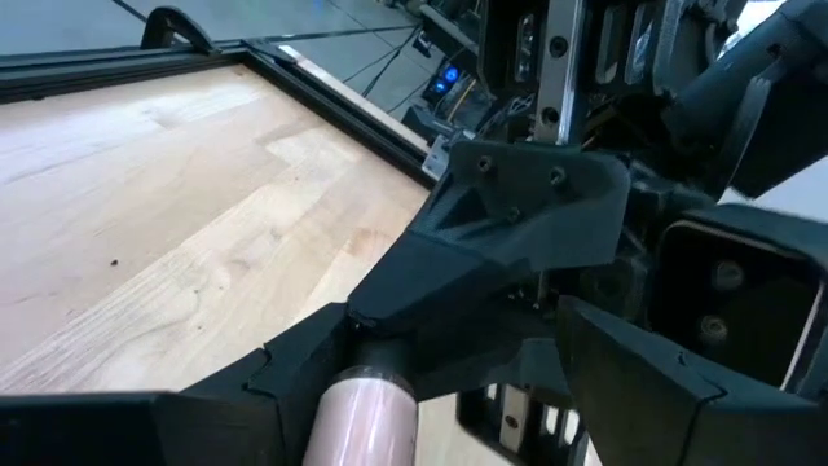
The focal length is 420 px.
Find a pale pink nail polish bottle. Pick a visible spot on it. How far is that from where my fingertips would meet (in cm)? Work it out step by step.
Where the fingertips would meet: pixel (456, 310), depth: about 11.0 cm
Pale pink nail polish bottle: pixel (366, 417), depth: about 7.2 cm
Ahead = object depth - fingertip depth = 7.2 - 11.0 = -3.8 cm
Right of the fingertips: about -1.9 cm
Down from the fingertips: about 1.2 cm
Total distance = sqrt(ahead^2 + right^2 + down^2) = sqrt((-3.8)^2 + (-1.9)^2 + 1.2^2) = 4.4 cm
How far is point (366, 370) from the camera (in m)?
0.081
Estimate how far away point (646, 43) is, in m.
0.119
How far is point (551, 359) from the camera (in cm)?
13.2
